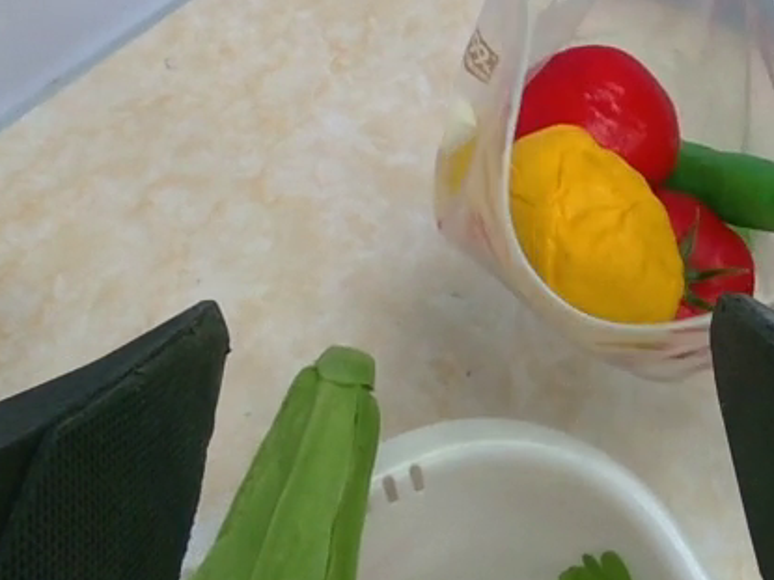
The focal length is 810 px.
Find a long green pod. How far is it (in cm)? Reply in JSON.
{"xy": [765, 194], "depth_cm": 29.9}
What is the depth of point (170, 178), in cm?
62.4
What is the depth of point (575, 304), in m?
0.263
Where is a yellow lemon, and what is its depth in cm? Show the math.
Location: (590, 217)
Edges: (524, 252), (662, 206)
Apparent size = √((662 - 524)² + (252 - 206)²) = 145 px
Actual size ≈ 5.4 cm
Depth = focal length · actual size / apparent size = 810 · 5.4 / 145 = 30.2 cm
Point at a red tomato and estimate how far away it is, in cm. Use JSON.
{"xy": [595, 92], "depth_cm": 32.7}
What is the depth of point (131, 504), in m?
0.106
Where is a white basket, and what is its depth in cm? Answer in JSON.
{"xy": [502, 498], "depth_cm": 35.4}
